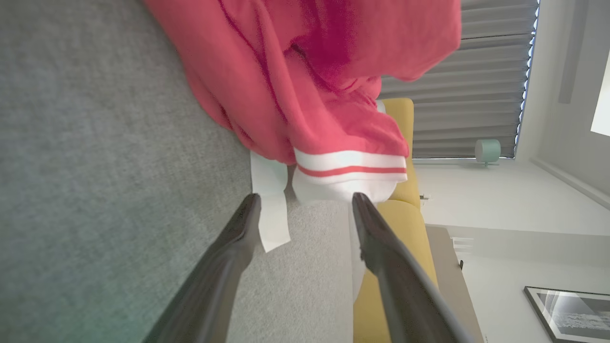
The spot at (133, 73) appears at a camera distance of 90 mm.
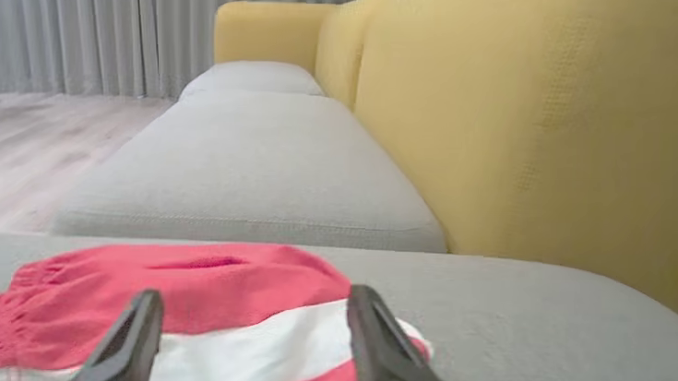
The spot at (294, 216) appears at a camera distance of 618 mm.
